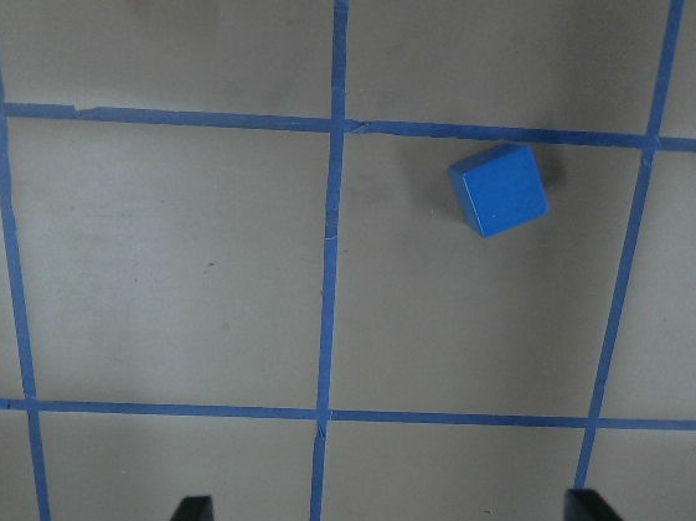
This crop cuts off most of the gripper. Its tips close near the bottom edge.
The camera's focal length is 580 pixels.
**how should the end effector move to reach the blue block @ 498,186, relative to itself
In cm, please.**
9.2cm to the right; 10.7cm up; 24.3cm forward

